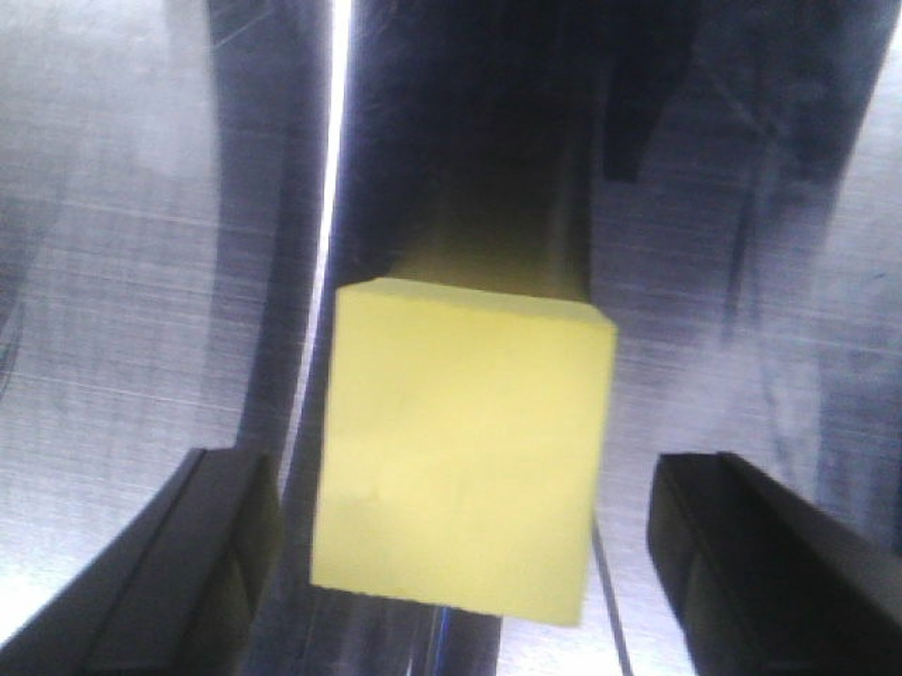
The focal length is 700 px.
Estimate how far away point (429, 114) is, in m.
0.192
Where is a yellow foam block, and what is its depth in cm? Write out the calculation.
Location: (468, 395)
Opposite edges: (326, 432), (596, 466)
Span in the image = sqrt((596 - 326)^2 + (466 - 432)^2) = 272 px
True span ≈ 5.5 cm
Depth = focal length * true span / span in the image = 700 * 5.5 / 272 = 14.2 cm
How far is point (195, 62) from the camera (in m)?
0.196
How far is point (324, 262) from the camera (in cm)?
20.0
